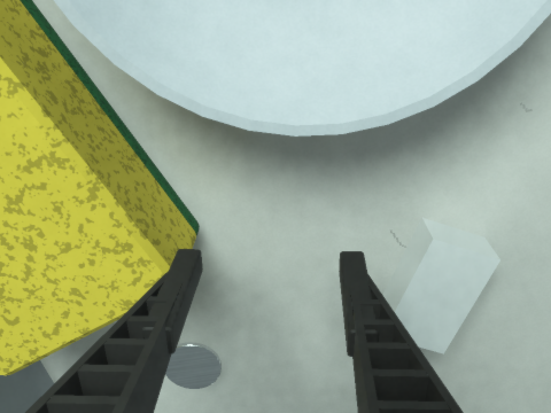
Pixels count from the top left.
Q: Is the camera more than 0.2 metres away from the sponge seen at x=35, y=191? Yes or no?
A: No
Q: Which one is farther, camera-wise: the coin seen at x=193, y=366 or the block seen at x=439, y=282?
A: The coin
